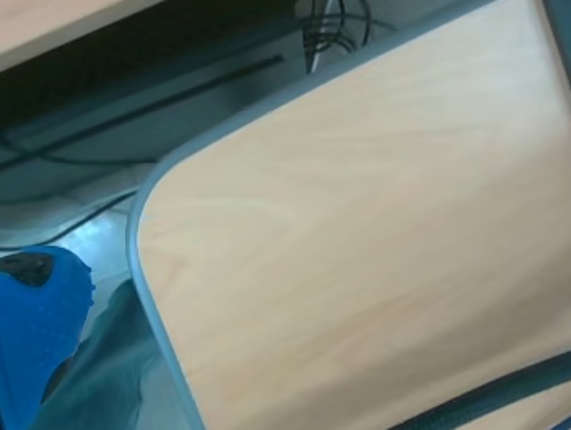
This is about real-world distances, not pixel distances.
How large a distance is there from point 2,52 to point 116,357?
54.5cm

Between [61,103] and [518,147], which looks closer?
[518,147]

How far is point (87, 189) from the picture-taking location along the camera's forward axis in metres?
1.138

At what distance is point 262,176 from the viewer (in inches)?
13.16

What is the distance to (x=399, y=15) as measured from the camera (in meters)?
1.064

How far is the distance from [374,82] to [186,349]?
172 millimetres

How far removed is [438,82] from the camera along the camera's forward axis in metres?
0.327

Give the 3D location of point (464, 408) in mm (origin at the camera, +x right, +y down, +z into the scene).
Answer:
(87, 94, 307)

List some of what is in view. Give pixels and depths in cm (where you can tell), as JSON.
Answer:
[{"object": "wooden desk", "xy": [404, 258], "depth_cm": 33.4}, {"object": "black cable", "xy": [404, 429]}]

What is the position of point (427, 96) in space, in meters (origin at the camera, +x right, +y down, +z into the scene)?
(0.071, -0.059, 0.328)

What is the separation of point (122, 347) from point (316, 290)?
1.893ft

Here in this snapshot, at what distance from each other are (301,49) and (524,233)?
330 mm

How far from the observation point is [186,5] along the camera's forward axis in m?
0.510

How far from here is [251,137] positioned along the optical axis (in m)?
0.333

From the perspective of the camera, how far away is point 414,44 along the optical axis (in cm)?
32.7

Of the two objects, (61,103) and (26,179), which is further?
(26,179)

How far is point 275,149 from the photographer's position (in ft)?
1.092

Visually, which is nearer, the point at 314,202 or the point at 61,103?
the point at 314,202
